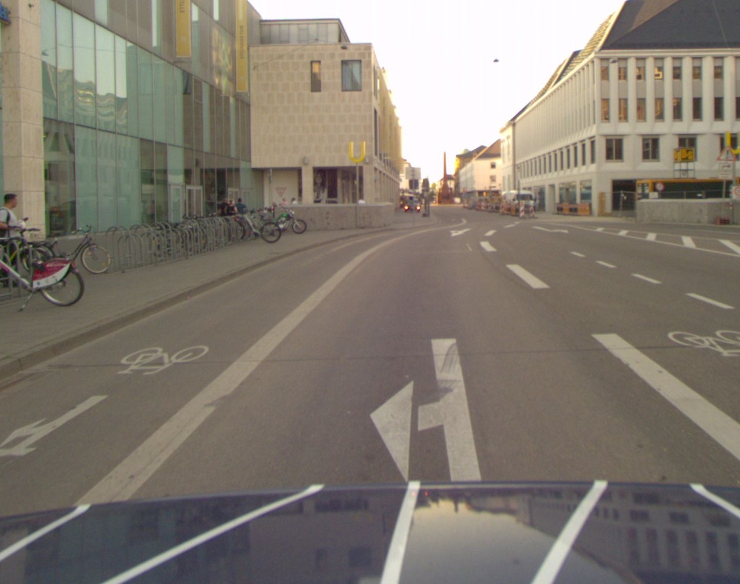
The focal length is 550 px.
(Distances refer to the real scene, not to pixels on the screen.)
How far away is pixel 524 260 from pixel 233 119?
121 feet

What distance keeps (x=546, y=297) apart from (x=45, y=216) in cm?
1410

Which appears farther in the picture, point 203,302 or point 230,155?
point 230,155

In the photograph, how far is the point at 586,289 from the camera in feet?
28.6

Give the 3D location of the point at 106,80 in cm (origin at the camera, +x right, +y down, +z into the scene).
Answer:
(-1144, -935, 2408)

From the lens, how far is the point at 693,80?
39809 millimetres

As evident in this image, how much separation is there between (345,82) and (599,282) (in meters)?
37.8

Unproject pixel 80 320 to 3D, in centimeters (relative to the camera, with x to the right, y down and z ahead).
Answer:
(-387, 32, 798)

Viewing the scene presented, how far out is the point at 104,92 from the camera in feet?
78.7

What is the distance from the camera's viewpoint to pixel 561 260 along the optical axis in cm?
1229

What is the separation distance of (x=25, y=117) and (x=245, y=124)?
30309mm

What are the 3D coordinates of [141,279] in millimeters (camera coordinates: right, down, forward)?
(-4716, -351, 12097)

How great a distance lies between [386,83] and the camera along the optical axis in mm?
47238

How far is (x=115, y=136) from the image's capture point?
24929mm

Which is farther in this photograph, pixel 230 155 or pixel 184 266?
pixel 230 155

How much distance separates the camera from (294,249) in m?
17.3

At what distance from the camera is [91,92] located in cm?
2304

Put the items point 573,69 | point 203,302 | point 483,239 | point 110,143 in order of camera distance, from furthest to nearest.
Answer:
point 573,69, point 110,143, point 483,239, point 203,302

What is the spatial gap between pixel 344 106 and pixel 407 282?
35.7 meters

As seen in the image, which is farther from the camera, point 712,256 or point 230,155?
point 230,155

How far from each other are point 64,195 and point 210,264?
466 inches

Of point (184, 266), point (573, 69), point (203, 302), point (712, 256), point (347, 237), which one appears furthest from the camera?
point (573, 69)

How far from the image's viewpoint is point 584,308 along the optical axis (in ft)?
24.5
